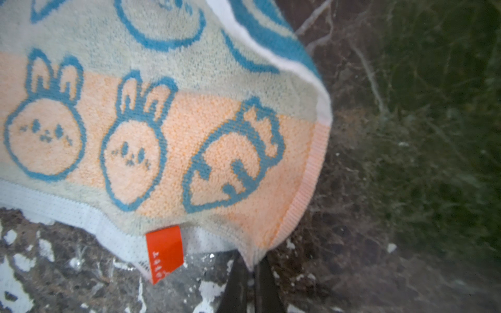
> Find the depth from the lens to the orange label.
3.6 in
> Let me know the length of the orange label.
0.9 in
